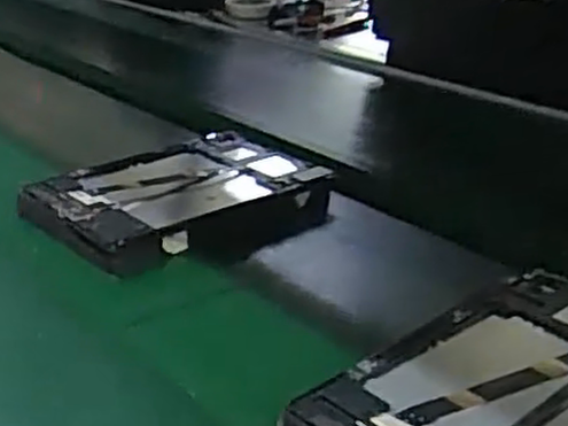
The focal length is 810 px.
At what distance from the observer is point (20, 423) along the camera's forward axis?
42.8cm

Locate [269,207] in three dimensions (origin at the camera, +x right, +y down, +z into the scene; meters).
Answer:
(-0.014, -0.004, 0.681)

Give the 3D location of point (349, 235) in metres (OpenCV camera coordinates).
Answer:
(0.053, 0.020, 0.719)

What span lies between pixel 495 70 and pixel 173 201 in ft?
1.829

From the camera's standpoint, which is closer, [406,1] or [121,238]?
[121,238]

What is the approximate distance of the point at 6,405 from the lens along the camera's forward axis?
0.439 m

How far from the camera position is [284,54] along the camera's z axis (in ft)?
4.082

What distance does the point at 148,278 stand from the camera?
594mm

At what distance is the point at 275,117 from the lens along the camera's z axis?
102.1cm

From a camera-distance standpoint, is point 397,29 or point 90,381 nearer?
point 90,381

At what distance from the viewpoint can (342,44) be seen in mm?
1267

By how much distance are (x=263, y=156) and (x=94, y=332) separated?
0.305 meters

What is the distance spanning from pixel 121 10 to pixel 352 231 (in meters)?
0.949

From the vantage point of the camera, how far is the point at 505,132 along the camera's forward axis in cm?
101.6

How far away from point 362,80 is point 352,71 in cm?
3.9

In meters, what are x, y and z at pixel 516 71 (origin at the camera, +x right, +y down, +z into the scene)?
(0.269, -0.167, 1.059)

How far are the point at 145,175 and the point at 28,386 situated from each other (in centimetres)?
29.7

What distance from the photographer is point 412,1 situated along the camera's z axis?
1.105 meters

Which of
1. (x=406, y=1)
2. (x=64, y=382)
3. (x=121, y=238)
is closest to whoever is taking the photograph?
(x=64, y=382)

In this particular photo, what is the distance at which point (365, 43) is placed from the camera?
50.27 inches

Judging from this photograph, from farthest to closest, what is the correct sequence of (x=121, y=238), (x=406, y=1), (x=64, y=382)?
1. (x=406, y=1)
2. (x=121, y=238)
3. (x=64, y=382)

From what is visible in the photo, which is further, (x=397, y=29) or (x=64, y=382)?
(x=397, y=29)

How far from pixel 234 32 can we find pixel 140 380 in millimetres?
948
